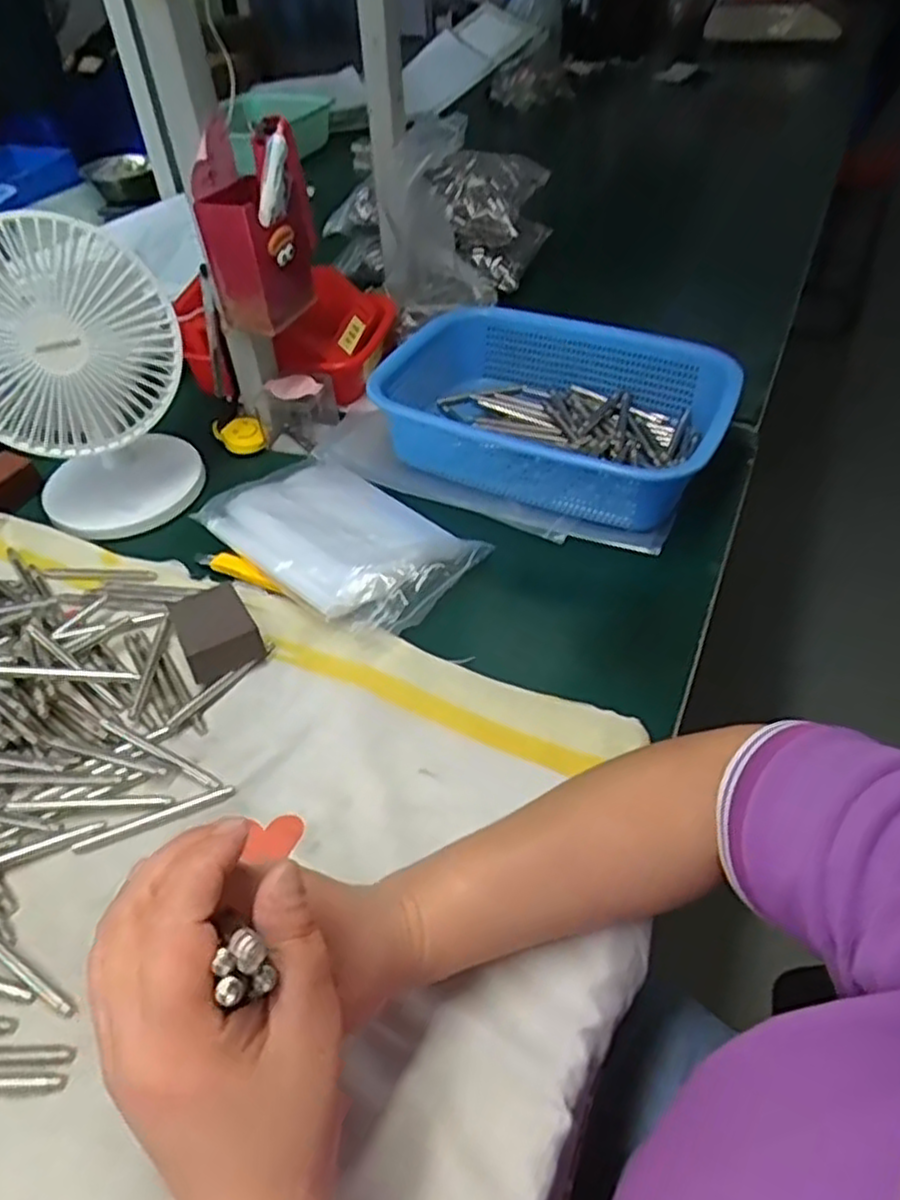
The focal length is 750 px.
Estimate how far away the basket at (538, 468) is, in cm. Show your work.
Endpoints: (378, 365), (715, 452)
Real size ≈ 30.4 cm
Size in the image = √((715 − 378)² + (452 − 365)²) = 348 px
Distance = focal length × real size / size in the image = 750 × 30.4 / 348 = 65.5 cm
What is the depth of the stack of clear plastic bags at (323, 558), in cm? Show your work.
Endpoints: (210, 499), (428, 614)
Real size ≈ 19.4 cm
Size in the image = √((428 − 210)² + (614 − 499)²) = 246 px
Distance = focal length × real size / size in the image = 750 × 19.4 / 246 = 59.1 cm
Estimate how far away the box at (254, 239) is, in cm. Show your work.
Endpoints: (219, 114), (269, 337)
Real size ≈ 18.6 cm
Size in the image = √((269 − 219)² + (337 − 114)²) = 229 px
Distance = focal length × real size / size in the image = 750 × 18.6 / 229 = 60.9 cm
